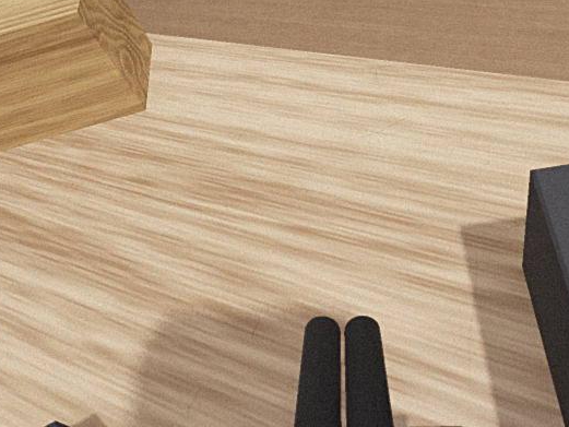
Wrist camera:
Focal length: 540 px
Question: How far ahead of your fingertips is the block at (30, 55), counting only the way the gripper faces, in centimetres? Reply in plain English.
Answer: Projected onto the approach axis, the distance from the fingertips to the block at (30, 55) comes to 8.3cm.

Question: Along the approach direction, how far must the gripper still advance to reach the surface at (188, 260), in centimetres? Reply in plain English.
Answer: For the fingertips to be even with the surface at (188, 260), the arm must advance 4.2cm.

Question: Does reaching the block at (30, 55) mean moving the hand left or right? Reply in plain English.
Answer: With the gripper as reference, the block at (30, 55) sits to the left.

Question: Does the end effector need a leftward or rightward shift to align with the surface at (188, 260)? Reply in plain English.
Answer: The side of the gripper that the surface at (188, 260) is on is the left.

